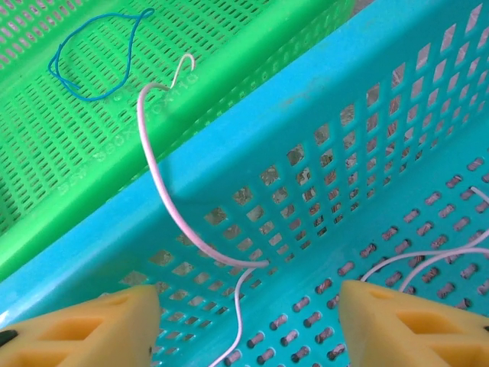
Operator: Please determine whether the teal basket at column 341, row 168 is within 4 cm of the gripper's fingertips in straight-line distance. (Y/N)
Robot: N
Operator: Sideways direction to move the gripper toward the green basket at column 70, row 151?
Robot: left
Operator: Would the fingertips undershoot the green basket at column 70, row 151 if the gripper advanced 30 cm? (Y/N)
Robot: N
